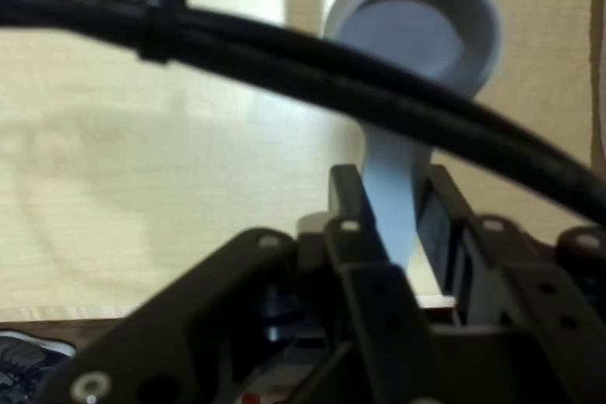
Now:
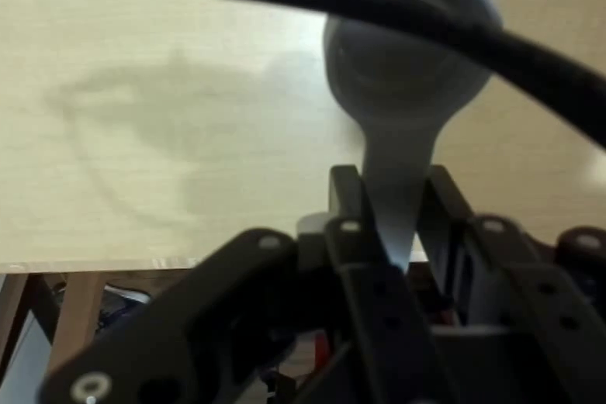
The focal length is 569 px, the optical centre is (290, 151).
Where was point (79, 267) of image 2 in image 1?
out of view
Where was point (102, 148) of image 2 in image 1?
out of view
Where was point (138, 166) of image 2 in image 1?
out of view
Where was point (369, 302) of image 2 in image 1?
on the gripper
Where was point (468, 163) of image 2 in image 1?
hidden
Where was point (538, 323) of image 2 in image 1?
on the gripper
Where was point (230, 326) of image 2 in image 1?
on the gripper
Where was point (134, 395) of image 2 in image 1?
on the gripper
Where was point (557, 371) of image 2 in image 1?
on the gripper
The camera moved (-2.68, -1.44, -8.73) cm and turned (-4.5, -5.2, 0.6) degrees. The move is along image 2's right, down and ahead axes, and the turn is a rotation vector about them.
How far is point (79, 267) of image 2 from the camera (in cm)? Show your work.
Same point in image 1: out of view, so can't triangulate
Estimated depth: about 50.3 cm
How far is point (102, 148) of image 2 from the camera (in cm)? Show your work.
Same point in image 1: out of view, so can't triangulate
Estimated depth: about 41.1 cm
